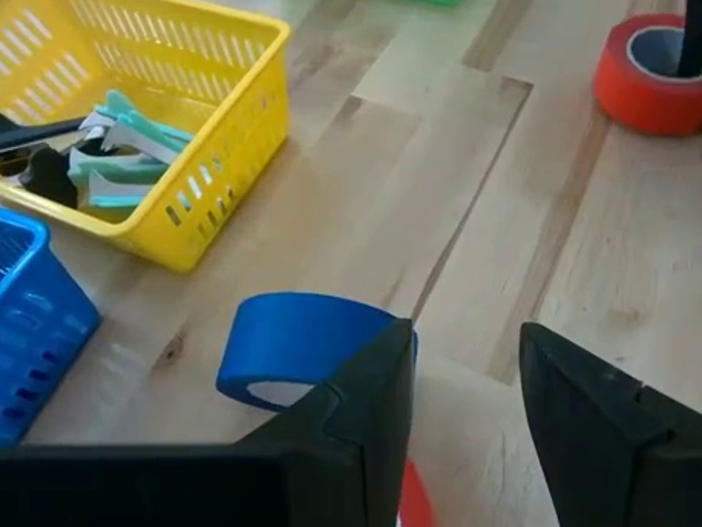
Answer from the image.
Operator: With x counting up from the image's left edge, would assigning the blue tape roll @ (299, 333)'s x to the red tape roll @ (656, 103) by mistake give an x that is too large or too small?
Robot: too small
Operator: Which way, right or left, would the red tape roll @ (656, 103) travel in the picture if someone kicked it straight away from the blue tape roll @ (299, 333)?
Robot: right
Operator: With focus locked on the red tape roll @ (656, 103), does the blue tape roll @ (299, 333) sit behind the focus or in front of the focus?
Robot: in front of the focus
